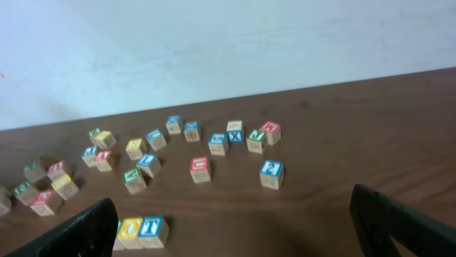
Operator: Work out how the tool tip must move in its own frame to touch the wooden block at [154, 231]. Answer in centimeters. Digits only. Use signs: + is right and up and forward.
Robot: (-9.8, -18.6, 15.2)
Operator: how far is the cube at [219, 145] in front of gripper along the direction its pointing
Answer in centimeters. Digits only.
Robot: 31.3
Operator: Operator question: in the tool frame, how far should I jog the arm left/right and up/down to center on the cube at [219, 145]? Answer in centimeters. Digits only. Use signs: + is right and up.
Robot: (-1.5, -14.1)
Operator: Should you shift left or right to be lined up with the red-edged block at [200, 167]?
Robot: left
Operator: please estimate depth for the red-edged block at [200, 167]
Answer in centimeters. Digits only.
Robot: 39.4
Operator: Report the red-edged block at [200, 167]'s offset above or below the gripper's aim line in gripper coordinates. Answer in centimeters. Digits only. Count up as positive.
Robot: -15.4
